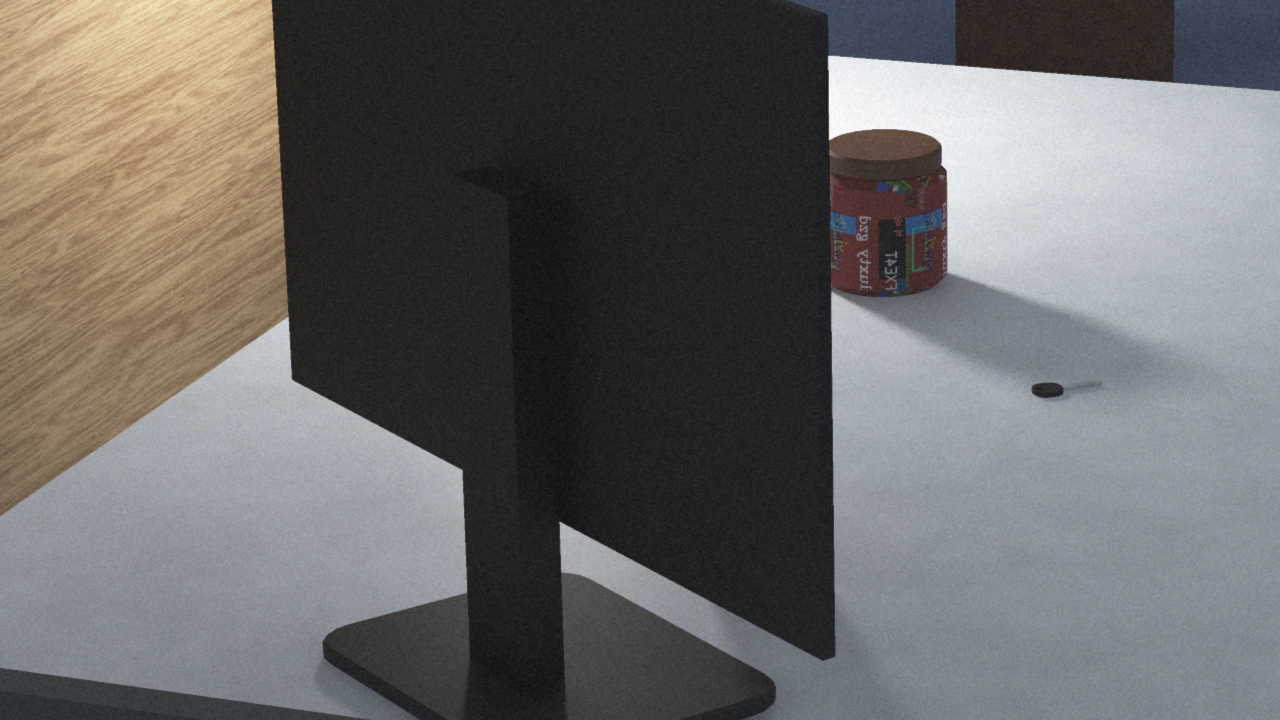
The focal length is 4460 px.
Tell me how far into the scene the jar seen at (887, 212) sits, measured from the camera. The jar seen at (887, 212) sits about 2.96 metres away.
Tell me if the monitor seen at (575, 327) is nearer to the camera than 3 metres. Yes
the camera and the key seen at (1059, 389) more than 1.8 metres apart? Yes
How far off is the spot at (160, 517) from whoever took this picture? 2.63 metres, roughly.
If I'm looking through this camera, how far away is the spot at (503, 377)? 2.30 metres or so.
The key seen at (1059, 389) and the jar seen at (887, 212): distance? I get 0.23 metres.
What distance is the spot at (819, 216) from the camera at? That's 2.07 metres.
